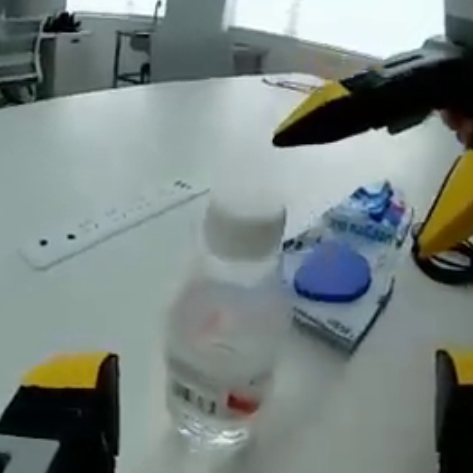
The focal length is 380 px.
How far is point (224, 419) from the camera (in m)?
0.169
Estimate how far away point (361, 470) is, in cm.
19.9
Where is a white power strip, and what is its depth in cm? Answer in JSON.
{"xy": [47, 248], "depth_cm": 34.4}
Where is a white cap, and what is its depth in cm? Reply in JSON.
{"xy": [244, 221], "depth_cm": 13.7}
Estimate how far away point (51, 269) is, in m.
0.317
